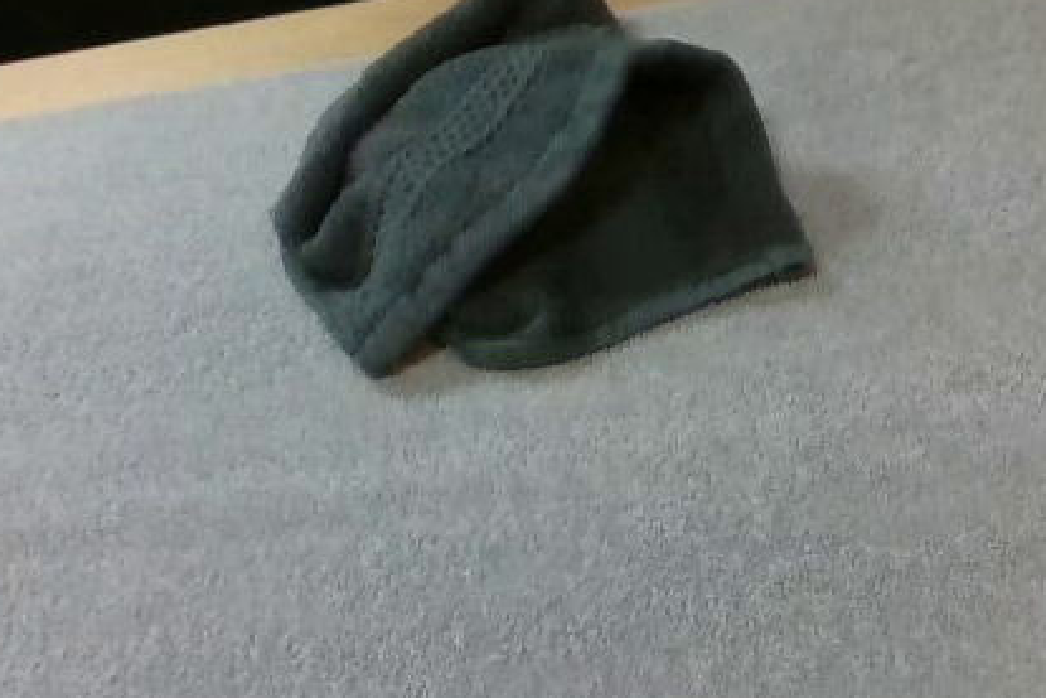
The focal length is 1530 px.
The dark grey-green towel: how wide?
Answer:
17 cm.
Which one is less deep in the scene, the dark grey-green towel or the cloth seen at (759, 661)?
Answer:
The cloth.
